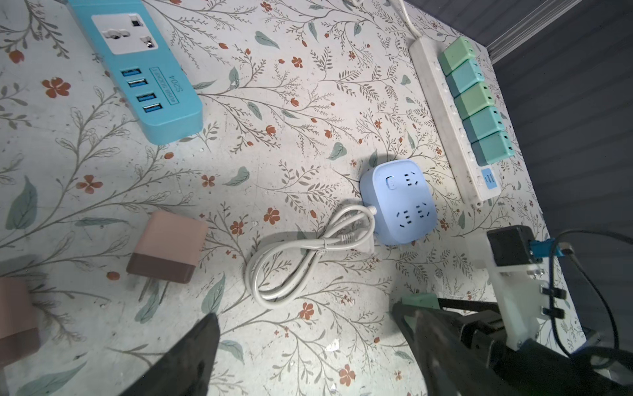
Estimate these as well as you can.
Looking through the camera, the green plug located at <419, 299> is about 26 cm away.
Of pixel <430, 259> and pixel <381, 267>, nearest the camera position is pixel <381, 267>.
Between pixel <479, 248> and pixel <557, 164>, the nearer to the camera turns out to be pixel <479, 248>.
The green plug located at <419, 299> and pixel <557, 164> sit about 61 cm from each other.
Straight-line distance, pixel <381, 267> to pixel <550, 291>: 15 cm.
